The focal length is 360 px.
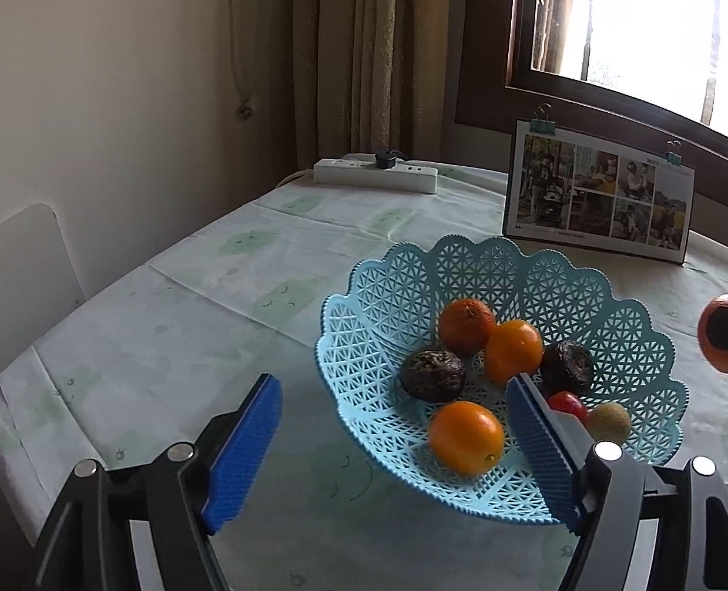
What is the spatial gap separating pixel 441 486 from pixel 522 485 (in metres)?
0.047

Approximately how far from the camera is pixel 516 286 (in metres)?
0.264

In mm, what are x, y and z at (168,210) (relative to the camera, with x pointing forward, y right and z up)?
(642, -400, 169)

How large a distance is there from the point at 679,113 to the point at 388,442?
3.739ft

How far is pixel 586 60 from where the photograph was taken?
71.5 cm

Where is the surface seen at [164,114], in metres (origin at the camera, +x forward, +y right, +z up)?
(0.550, -0.390, 0.340)

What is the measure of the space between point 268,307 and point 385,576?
215 mm

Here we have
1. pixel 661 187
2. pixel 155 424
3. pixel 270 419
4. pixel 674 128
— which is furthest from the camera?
pixel 674 128

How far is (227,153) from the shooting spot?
2.380 ft

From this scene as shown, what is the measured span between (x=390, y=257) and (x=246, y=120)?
67.9 cm

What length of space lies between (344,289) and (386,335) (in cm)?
8.5

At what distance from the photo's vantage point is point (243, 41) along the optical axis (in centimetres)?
62.3

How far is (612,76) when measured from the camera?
0.697 meters

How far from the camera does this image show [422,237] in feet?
1.275

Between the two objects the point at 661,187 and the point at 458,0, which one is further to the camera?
the point at 458,0

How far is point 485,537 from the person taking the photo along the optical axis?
0.140m

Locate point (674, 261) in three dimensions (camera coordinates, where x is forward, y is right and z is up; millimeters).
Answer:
(369, 438, 46)

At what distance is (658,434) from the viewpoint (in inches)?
5.08

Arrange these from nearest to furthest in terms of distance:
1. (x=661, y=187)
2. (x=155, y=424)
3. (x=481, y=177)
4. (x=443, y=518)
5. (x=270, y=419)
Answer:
(x=270, y=419)
(x=443, y=518)
(x=155, y=424)
(x=661, y=187)
(x=481, y=177)

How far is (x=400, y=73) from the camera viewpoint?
69.7cm

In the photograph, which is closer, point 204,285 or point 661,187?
point 204,285

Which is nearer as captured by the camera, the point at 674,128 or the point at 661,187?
the point at 661,187

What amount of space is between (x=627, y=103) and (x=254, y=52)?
927 mm
